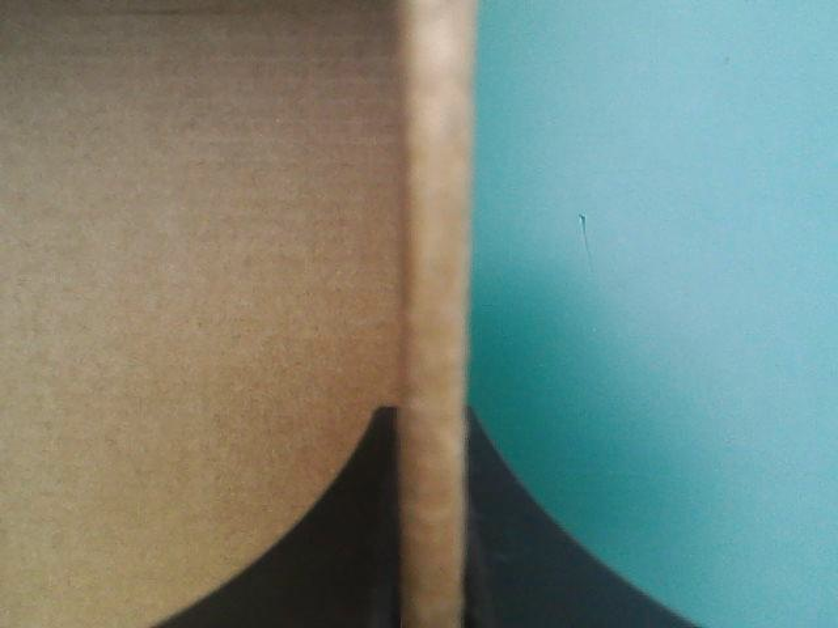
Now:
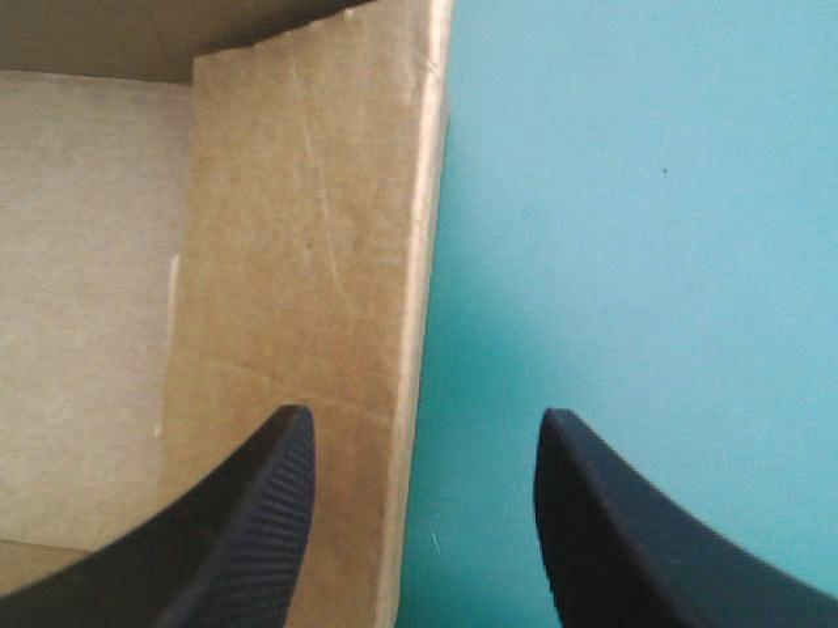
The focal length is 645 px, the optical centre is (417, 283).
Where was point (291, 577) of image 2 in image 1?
on the gripper
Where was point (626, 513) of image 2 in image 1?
on the gripper
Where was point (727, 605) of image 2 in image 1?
on the gripper
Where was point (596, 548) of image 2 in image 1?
on the gripper
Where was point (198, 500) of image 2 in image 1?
on the gripper
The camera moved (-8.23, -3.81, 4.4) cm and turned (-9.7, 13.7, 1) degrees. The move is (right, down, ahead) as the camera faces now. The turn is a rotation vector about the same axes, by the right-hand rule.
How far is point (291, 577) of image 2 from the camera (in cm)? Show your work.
Match in image 1: it moves with the camera, so can't triangulate
Depth by eye ≈ 10.6 cm
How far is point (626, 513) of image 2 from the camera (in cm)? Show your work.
Match in image 1: it moves with the camera, so can't triangulate
Depth by eye ≈ 8.4 cm
